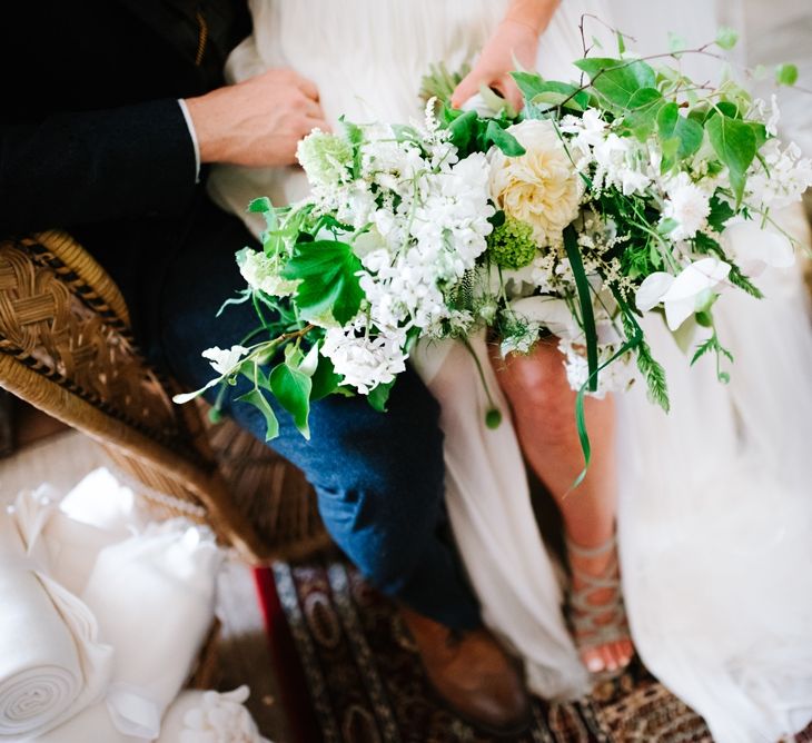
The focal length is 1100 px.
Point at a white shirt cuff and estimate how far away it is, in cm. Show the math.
Position in the image: (192, 137)
Edge pixels: (181, 98), (199, 181)
Size in pixels = √((199 − 181)² + (181 − 98)²) = 85 px
Actual size ≈ 9.1 cm
Depth = focal length × actual size / size in pixels = 1100 × 9.1 / 85 = 117.8 cm
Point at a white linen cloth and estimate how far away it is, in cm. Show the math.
Position in the image: (154, 617)
Edge pixels: (134, 735), (169, 522)
Size in pixels = √((169 − 134)² + (735 − 522)²) = 216 px
Actual size ≈ 24.2 cm
Depth = focal length × actual size / size in pixels = 1100 × 24.2 / 216 = 123.2 cm
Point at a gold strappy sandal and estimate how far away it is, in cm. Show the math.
Position in the image: (594, 613)
Edge pixels: (592, 547), (605, 677)
Size in pixels = √((605 − 592)² + (677 − 547)²) = 131 px
Actual size ≈ 17.2 cm
Depth = focal length × actual size / size in pixels = 1100 × 17.2 / 131 = 144.4 cm
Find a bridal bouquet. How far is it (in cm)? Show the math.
Position in the image: (518, 233)
Edge pixels: (180, 397), (799, 152)
Size in pixels = √((799 − 180)² + (397 − 152)²) = 666 px
Actual size ≈ 58.1 cm
Depth = focal length × actual size / size in pixels = 1100 × 58.1 / 666 = 96.0 cm
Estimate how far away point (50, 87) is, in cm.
121.2
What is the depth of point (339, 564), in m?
1.633
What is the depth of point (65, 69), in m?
1.197
